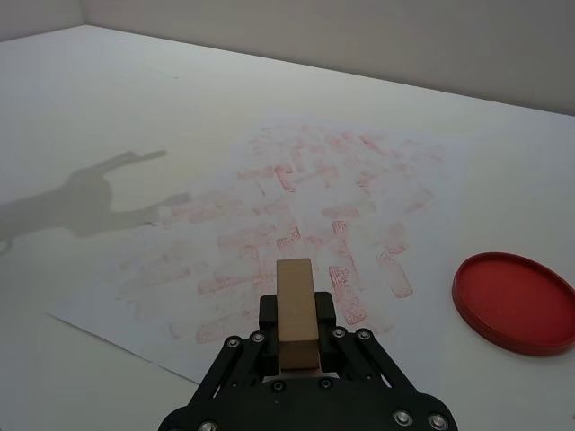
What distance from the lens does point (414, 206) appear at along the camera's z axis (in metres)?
0.26

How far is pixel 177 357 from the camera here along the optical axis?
186mm

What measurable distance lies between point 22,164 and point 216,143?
0.17 metres

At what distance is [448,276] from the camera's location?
22.1 centimetres

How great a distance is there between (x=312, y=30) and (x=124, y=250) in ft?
1.39

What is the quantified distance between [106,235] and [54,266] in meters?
0.04

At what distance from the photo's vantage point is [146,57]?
50.0 cm

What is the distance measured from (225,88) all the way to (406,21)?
0.24 meters

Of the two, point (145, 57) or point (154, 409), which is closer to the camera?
point (154, 409)

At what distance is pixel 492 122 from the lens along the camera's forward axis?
353 millimetres

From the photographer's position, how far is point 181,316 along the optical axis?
8.08 inches

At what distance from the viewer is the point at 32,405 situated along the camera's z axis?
170 millimetres

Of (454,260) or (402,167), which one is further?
(402,167)

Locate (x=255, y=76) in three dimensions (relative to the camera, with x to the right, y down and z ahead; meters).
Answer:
(-0.042, -0.174, 0.440)

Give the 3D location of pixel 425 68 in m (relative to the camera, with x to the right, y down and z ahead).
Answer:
(0.177, -0.192, 0.457)

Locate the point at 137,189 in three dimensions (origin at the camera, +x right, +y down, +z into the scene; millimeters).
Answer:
(-125, -22, 289)

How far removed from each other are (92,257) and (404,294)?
0.21 meters

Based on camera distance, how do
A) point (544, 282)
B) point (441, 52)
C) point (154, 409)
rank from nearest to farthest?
point (154, 409) → point (544, 282) → point (441, 52)

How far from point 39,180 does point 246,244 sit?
196 millimetres

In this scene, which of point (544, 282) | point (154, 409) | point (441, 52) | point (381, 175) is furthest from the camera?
point (441, 52)

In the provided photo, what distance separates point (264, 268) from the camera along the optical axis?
22.7 centimetres

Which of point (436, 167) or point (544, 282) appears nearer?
point (544, 282)

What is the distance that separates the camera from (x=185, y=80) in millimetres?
435
